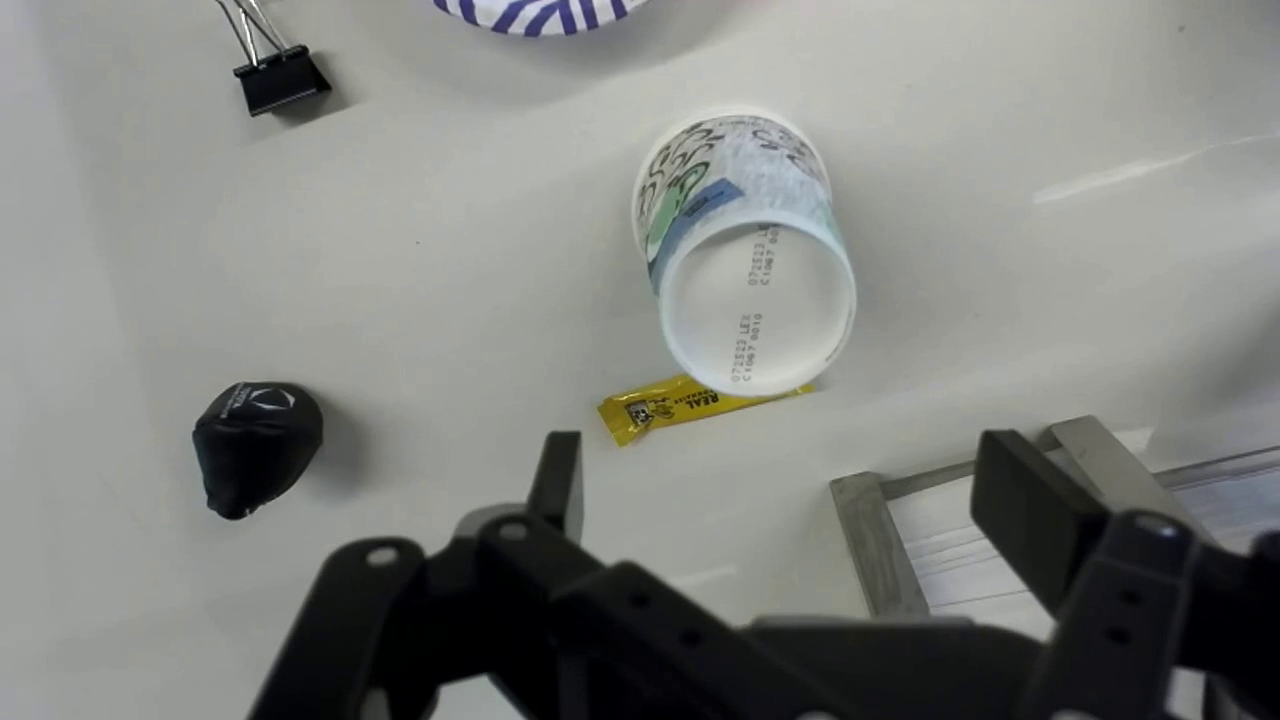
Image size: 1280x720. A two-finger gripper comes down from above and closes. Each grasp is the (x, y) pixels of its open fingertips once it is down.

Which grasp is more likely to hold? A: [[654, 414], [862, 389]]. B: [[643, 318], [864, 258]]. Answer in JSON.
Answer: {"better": "B", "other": "misses"}

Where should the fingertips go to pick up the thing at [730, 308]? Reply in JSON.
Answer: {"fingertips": [[628, 292], [861, 218]]}

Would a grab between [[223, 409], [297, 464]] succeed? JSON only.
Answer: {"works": false, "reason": "too_narrow"}

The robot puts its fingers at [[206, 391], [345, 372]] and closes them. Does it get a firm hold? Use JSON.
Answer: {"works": false, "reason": "slips"}

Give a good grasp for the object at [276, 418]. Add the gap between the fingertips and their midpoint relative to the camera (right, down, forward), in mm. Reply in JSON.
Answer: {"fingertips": [[194, 391], [323, 479]], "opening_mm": 76, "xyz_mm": [-198, 37, 378]}

